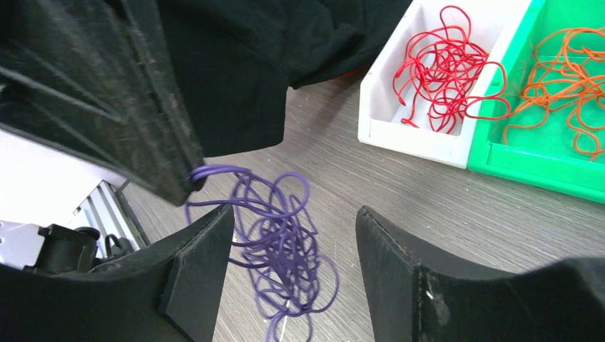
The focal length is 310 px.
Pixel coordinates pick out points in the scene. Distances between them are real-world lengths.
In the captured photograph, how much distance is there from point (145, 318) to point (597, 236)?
12.63 inches

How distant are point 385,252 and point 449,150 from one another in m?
0.23

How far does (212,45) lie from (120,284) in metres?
0.29

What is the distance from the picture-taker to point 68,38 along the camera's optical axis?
0.281 ft

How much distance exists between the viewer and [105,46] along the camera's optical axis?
3.51 inches

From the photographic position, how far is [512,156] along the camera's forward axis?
0.846 ft

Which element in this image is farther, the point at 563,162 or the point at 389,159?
the point at 389,159

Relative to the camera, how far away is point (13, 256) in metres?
0.32

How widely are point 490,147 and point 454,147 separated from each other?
0.100 ft

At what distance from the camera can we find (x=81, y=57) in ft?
0.30

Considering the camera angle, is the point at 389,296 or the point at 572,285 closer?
the point at 572,285

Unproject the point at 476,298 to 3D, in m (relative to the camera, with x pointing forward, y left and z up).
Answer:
(0.049, -0.029, -0.020)

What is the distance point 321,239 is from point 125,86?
0.945ft

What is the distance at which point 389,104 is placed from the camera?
0.37 m

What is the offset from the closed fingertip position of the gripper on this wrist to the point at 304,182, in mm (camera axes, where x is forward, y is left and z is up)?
(251, -11, 8)

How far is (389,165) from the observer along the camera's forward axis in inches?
14.13

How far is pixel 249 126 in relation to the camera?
1.161ft

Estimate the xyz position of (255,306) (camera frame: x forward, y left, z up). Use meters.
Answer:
(0.348, 0.049, -0.149)

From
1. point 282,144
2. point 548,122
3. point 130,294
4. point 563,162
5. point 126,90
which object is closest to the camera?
point 130,294

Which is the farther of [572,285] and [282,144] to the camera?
[282,144]

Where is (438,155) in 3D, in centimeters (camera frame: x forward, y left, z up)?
(30.1, -13.7, 1.9)

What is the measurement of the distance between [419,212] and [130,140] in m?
0.28

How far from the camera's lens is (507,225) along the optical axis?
0.27m

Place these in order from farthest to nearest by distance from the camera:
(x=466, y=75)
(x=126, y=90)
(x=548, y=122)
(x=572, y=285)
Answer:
1. (x=466, y=75)
2. (x=548, y=122)
3. (x=126, y=90)
4. (x=572, y=285)

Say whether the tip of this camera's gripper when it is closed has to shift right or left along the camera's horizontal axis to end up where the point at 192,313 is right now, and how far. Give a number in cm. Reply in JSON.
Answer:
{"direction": "left", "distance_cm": 2.9}

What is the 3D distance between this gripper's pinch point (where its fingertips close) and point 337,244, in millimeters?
205

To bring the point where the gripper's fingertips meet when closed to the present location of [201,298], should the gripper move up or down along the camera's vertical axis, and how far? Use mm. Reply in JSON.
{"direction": "down", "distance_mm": 23}
